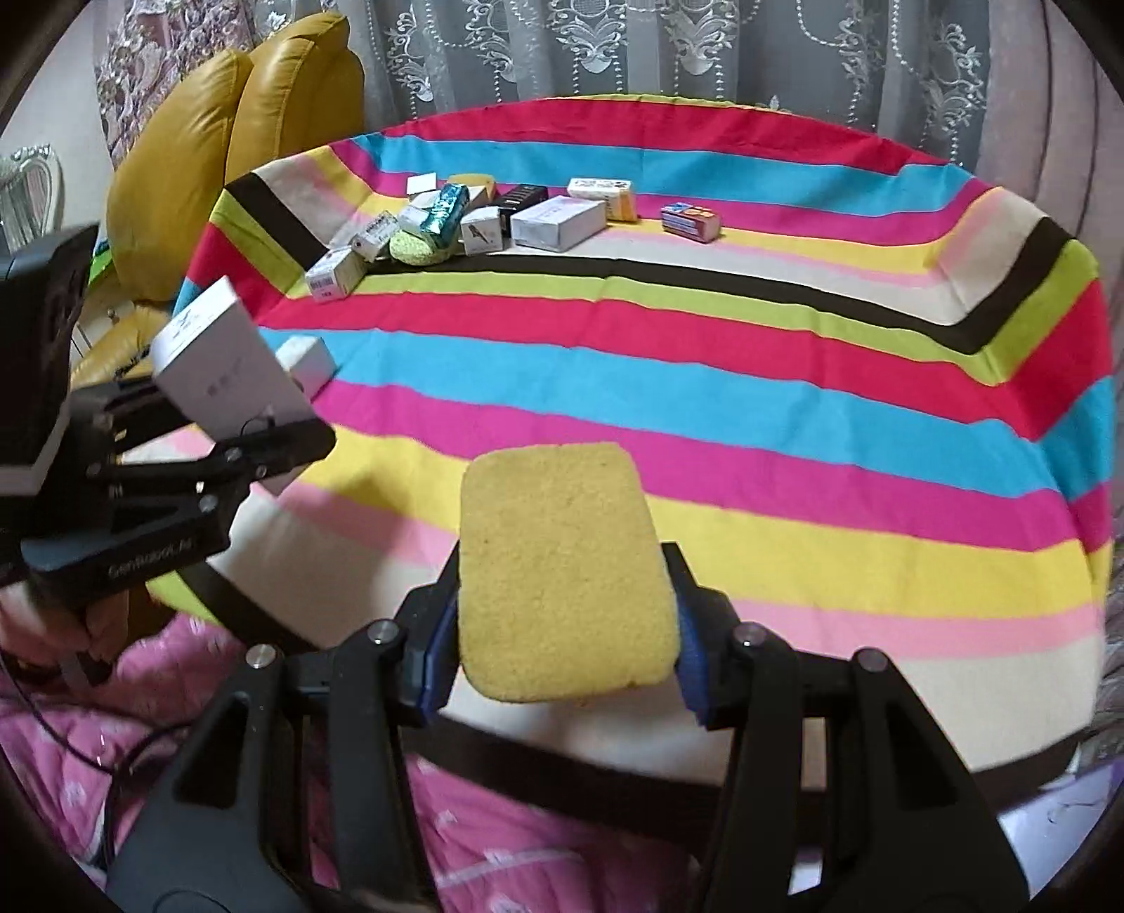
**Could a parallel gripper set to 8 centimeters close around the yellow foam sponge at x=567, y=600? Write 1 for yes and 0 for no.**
1

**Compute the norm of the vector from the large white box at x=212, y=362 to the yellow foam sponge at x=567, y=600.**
About 13.4 centimeters.

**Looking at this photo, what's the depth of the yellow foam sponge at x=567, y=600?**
About 8.8 centimeters.

